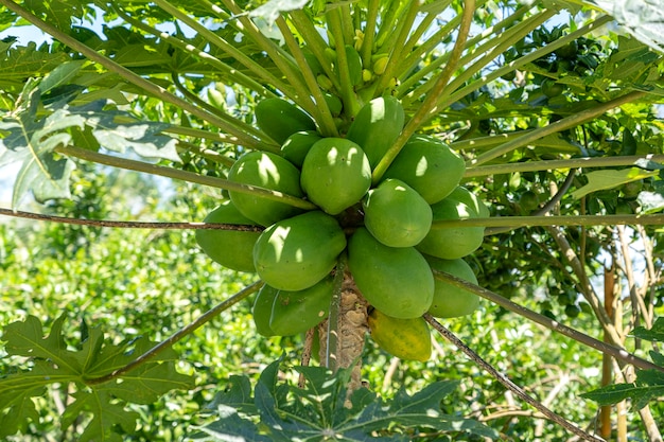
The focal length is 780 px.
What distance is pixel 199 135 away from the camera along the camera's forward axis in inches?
80.7

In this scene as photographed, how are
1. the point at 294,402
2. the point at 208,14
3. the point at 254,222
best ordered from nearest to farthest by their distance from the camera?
1. the point at 294,402
2. the point at 254,222
3. the point at 208,14

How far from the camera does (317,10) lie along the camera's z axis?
2.34m

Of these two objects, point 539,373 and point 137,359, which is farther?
point 539,373

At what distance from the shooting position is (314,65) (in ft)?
6.73

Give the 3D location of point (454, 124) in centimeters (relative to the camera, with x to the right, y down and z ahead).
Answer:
(51, -40, 327)

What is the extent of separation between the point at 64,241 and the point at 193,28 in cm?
484

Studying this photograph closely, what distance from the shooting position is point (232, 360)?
440 cm

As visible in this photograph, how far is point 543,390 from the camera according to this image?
478 centimetres

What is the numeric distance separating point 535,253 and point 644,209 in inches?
37.7

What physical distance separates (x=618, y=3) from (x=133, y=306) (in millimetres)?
4003

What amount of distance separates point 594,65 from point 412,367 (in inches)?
88.0

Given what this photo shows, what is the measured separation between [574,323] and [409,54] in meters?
5.12

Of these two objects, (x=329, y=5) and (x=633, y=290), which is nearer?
(x=329, y=5)

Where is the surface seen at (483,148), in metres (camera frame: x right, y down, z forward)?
(0.50, -0.24, 2.57)

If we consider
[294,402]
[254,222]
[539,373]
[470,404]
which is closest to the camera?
[294,402]

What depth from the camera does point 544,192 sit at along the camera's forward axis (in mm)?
2729

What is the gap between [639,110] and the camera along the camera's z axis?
245 cm

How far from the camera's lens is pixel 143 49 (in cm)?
224

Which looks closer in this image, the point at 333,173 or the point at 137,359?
the point at 333,173

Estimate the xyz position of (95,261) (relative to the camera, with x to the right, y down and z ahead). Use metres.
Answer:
(-1.65, 0.28, 5.46)

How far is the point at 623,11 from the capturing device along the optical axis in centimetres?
122

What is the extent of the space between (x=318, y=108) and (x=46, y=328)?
9.45 ft
